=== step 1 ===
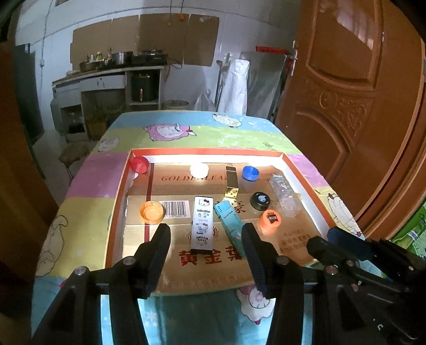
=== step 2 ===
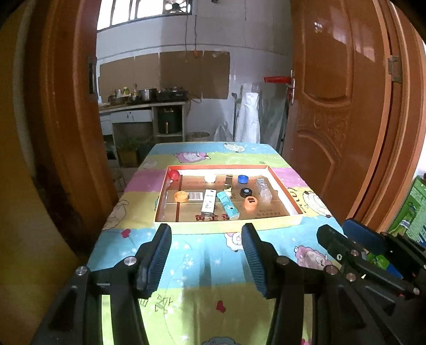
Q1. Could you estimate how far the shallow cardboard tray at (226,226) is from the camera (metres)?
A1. 0.30

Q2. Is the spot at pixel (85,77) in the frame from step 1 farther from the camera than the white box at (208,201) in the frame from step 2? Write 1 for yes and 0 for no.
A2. 1

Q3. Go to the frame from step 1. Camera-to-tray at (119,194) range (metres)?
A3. 0.20

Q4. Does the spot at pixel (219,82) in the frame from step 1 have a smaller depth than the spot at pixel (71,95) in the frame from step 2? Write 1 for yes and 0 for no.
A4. 0

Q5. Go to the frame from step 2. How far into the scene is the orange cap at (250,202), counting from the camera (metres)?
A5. 0.38

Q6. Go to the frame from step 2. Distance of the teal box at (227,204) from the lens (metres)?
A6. 0.37

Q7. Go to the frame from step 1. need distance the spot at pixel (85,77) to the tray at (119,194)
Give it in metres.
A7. 1.67

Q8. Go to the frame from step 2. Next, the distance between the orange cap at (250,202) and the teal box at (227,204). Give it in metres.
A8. 0.05

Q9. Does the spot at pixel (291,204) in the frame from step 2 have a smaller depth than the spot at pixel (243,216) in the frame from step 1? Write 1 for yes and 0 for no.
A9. 0

